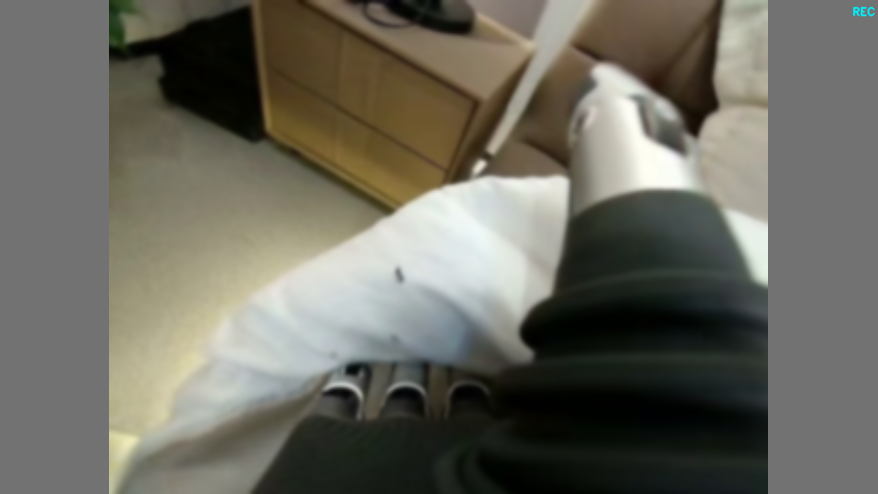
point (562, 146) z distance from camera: 0.67 metres
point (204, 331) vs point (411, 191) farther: point (411, 191)
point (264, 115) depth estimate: 0.70 metres
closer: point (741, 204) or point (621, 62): point (741, 204)
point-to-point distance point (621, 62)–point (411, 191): 0.47 metres
